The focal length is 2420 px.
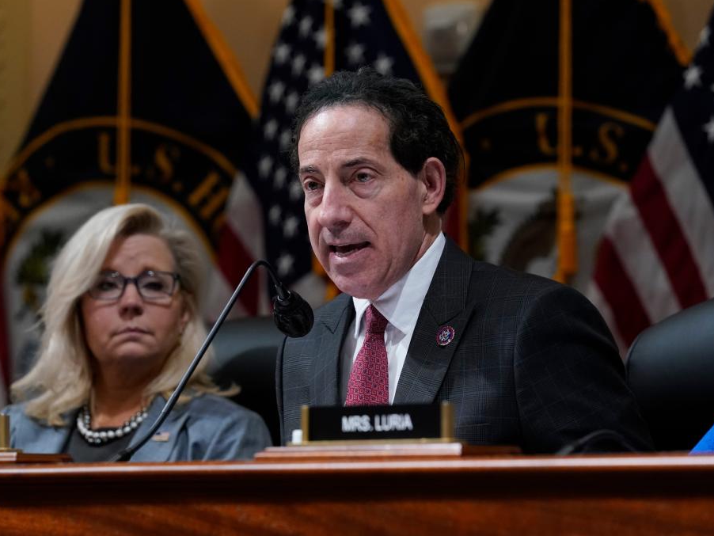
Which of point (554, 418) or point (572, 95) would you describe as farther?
point (572, 95)

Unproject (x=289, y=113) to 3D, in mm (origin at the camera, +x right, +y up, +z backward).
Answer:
(-275, 627, -9835)

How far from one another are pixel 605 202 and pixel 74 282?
117 inches

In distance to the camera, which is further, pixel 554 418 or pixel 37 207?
pixel 37 207

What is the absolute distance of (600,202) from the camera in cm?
948

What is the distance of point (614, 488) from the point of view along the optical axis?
284 cm

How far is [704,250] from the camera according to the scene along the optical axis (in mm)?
8608

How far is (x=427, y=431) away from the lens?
3170mm

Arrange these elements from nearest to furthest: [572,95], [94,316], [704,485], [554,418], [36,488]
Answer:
[704,485] → [36,488] → [554,418] → [94,316] → [572,95]

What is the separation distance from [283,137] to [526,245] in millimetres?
1080

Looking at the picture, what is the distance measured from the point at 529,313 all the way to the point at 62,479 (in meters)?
1.64

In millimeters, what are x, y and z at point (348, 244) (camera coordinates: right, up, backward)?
(-17, 49, -4980)

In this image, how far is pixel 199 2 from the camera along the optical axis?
10452 millimetres

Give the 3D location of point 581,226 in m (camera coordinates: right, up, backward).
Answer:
(0.89, 0.17, -9.59)

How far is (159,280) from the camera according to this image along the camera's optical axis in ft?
23.6

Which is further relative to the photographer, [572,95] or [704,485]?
[572,95]

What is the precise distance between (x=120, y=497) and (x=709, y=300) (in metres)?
2.84

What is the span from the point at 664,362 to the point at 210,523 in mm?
2743

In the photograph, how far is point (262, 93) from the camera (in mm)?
10046

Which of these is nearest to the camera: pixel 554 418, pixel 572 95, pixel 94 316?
pixel 554 418

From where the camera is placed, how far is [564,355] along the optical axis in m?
4.63

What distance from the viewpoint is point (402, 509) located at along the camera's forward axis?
118 inches

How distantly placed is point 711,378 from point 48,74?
6273mm
